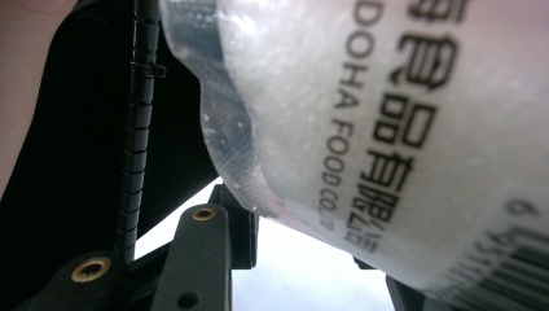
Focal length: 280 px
Let me know the depth of point (312, 296).
[A] 24 cm [B] 14 cm
A
Which would the camera see as farther away: point (370, 292) or point (159, 236)?
[A] point (370, 292) [B] point (159, 236)
B
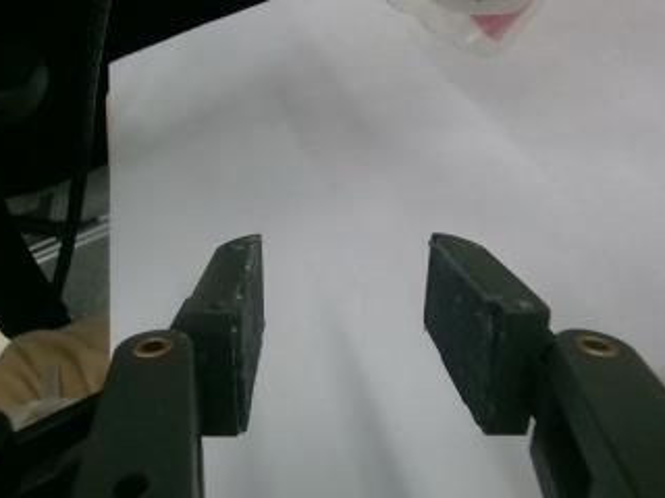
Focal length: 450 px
Let me know the depth of point (173, 295).
[A] 46 cm [B] 24 cm [C] 13 cm
B
Which would the camera see as farther away: point (358, 451) or point (451, 220)?
[A] point (358, 451) [B] point (451, 220)
B
